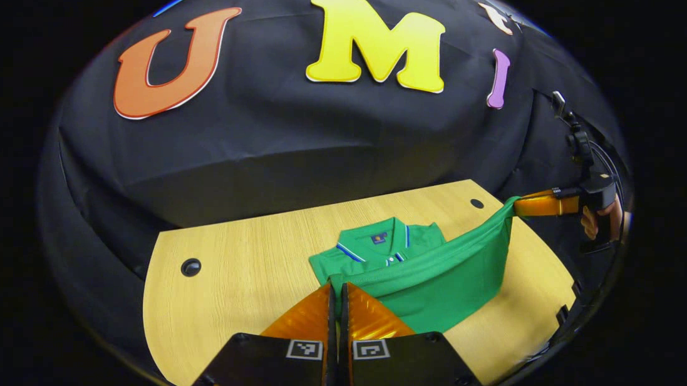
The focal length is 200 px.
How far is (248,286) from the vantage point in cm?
29.2

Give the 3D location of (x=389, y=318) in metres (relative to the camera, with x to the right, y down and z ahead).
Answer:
(0.025, 0.076, 0.085)

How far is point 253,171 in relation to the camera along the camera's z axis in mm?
394

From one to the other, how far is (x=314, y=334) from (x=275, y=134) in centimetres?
38.1

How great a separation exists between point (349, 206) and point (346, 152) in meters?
0.17

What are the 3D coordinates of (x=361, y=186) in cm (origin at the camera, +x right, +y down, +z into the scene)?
(4.8, -1.9, 53.2)

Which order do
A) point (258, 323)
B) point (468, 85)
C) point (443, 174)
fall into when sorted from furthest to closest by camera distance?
point (443, 174)
point (468, 85)
point (258, 323)

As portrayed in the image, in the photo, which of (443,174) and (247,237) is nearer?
(247,237)

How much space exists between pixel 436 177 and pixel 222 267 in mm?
675

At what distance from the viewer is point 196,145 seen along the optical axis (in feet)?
1.02

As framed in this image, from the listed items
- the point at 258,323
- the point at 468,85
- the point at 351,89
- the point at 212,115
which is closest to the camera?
the point at 258,323

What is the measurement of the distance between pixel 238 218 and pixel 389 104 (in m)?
0.48

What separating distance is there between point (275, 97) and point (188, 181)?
0.27m

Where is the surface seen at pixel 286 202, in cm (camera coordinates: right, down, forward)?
(-14.0, 2.5, 47.8)

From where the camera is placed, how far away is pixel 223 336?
0.19 metres

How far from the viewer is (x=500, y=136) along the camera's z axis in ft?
1.95

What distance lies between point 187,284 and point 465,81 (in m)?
0.87

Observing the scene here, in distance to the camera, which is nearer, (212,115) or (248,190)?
(212,115)

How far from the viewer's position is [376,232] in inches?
17.38

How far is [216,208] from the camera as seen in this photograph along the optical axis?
408 millimetres

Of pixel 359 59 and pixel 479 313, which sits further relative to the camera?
pixel 359 59

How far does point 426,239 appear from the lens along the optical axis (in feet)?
1.35

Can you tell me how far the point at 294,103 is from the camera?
0.34 meters
